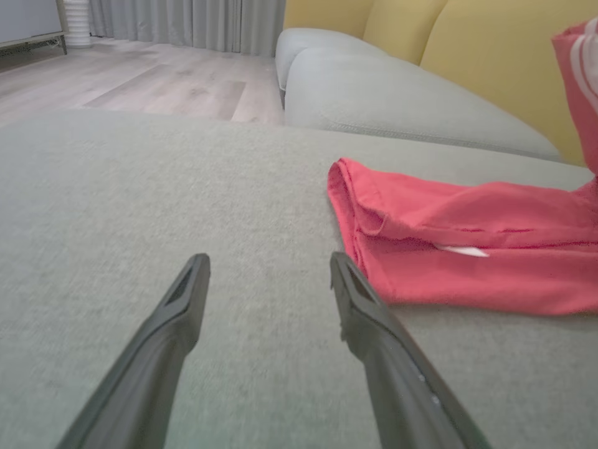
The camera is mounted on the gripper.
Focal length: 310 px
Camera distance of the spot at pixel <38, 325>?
Approximately 13.3 cm.

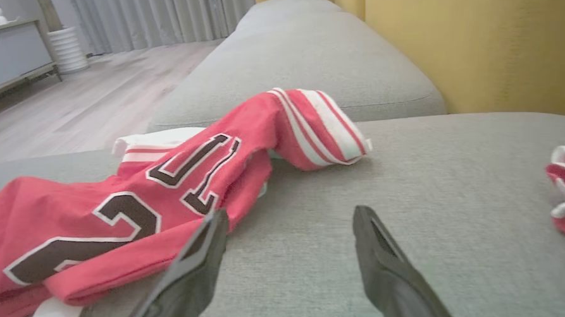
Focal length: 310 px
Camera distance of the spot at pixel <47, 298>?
Approximately 17.5 cm.

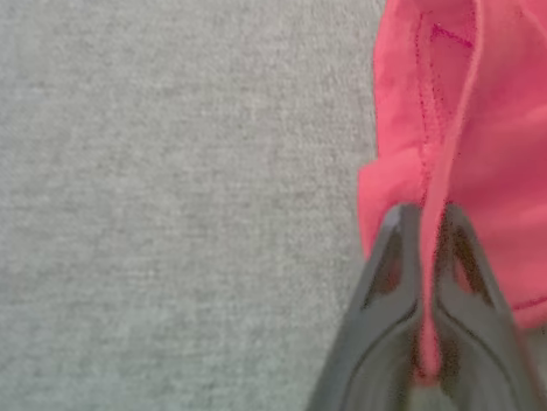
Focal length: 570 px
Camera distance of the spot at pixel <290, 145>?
Approximately 13.7 cm.

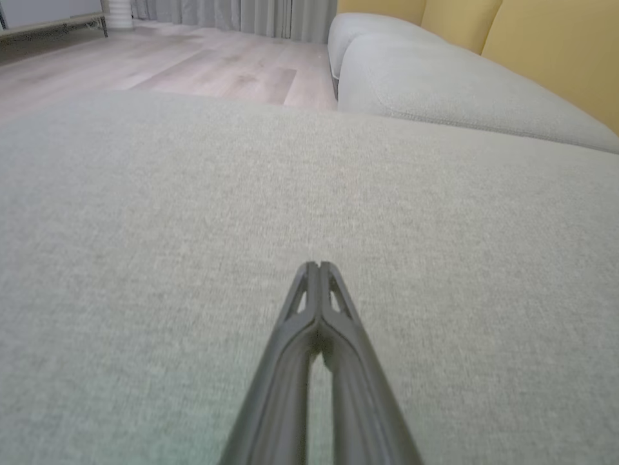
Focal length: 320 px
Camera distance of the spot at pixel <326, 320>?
Approximately 7.7 cm.

